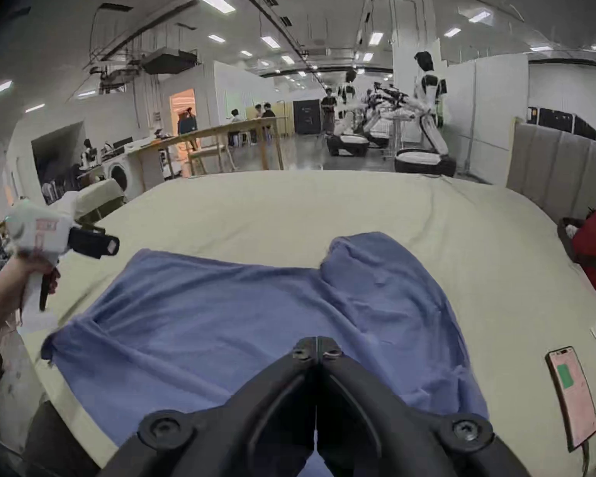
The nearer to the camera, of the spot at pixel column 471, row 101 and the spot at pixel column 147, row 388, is the spot at pixel column 147, row 388.
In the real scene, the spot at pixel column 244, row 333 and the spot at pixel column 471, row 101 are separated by 3.668 metres, point to point.
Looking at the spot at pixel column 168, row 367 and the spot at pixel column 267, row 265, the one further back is the spot at pixel column 267, row 265.
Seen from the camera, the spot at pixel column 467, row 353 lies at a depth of 0.190 metres.
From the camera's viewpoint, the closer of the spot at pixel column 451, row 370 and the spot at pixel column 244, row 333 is the spot at pixel column 451, row 370.
